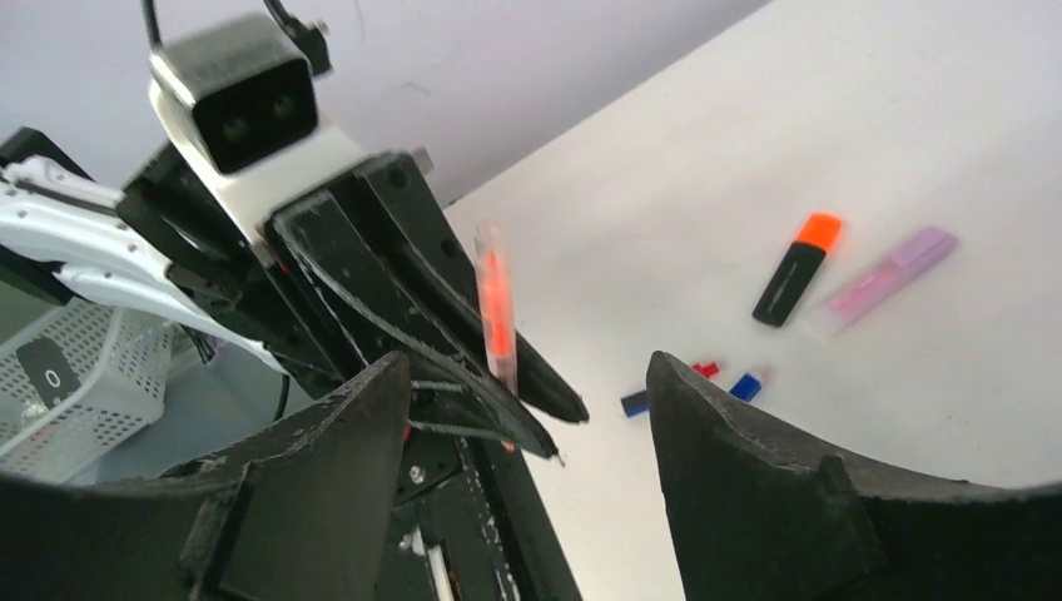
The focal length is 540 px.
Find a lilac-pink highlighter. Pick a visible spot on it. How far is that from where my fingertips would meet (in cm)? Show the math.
Where the fingertips would meet: pixel (529, 362), depth ~ 14.9 cm
Lilac-pink highlighter: pixel (927, 247), depth ~ 38.6 cm
Forward = object depth - fingertip depth = 38.6 - 14.9 = 23.7 cm
Right of the fingertips ~ 28.5 cm
Down from the fingertips ~ -5.6 cm
Distance = sqrt(forward**2 + right**2 + down**2) = sqrt(23.7**2 + 28.5**2 + (-5.6)**2) = 37.5 cm
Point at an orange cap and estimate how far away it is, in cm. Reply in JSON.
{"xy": [820, 231], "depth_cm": 42.6}
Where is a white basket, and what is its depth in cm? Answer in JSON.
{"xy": [112, 341], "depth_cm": 60.7}
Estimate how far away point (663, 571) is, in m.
0.347
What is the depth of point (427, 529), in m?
0.431
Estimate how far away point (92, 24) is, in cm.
49.2
